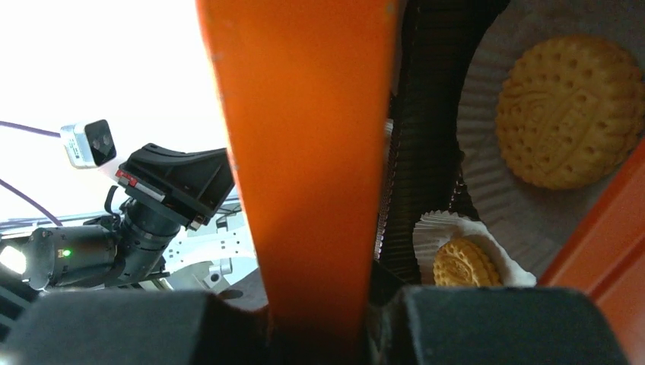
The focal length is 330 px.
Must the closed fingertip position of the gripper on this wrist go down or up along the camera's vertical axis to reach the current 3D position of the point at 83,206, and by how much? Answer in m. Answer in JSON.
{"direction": "down", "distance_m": 0.034}

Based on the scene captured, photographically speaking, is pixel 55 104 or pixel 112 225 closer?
pixel 112 225

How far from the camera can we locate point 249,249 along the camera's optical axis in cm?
62.2

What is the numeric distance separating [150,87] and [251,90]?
755 mm

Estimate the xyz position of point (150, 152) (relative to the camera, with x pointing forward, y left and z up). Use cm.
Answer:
(34.3, 18.3, 3.6)

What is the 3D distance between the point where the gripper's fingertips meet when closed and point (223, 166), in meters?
0.23

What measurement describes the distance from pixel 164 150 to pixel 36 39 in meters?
0.45

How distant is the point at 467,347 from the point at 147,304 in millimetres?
32

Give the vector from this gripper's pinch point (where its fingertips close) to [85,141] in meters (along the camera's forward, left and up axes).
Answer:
(0.160, 0.227, 0.061)

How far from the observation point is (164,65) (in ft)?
2.13

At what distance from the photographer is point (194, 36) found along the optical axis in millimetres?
621

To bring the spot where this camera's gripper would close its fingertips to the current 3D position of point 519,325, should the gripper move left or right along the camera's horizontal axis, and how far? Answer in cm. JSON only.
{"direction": "right", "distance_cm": 2.0}

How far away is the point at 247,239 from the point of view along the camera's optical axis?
0.62 m

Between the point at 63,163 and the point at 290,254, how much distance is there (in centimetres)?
90.0

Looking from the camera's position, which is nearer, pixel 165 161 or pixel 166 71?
pixel 165 161

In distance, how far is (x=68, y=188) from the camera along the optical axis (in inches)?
31.36

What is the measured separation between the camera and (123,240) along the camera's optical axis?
1.140 feet

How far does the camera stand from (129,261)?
1.168ft

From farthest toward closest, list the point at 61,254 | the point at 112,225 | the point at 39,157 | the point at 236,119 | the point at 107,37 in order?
1. the point at 39,157
2. the point at 107,37
3. the point at 112,225
4. the point at 61,254
5. the point at 236,119

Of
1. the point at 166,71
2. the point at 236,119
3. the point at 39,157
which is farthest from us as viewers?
the point at 39,157

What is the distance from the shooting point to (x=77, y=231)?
0.32 m

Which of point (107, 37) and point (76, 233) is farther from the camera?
point (107, 37)

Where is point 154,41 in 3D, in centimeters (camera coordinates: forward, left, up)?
(61.2, 32.1, 27.2)

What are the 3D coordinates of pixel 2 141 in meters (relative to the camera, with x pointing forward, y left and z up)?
(0.689, 0.683, 0.096)

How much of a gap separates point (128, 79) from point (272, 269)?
74.7 centimetres

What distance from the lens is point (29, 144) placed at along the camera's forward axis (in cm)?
70.2

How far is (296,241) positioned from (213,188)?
12.23 inches
